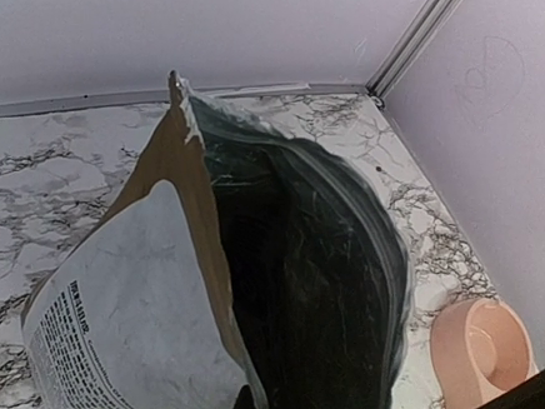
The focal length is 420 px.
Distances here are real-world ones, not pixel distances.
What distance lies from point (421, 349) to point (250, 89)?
1.455 ft

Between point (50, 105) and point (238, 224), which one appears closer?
point (238, 224)

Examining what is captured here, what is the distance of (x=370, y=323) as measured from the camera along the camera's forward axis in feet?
0.341

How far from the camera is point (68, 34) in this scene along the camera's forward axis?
1.387ft

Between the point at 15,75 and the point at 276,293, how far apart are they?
1.546 ft

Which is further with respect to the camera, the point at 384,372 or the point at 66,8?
the point at 66,8

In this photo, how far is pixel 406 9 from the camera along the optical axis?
645 millimetres

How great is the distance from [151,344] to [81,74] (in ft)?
1.536

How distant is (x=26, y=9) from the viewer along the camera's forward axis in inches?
14.49

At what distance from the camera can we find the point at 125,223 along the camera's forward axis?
123 millimetres

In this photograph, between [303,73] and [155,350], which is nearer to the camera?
[155,350]

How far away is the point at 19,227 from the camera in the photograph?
371 millimetres

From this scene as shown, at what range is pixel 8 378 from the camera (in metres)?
0.294

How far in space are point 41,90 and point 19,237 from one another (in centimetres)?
21.1

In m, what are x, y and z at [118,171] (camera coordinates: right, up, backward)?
(-0.174, 0.036, -0.454)

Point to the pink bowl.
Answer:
(483, 354)

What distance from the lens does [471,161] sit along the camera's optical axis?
2.194ft

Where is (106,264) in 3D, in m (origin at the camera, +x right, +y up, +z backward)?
(-0.053, -0.020, -0.129)
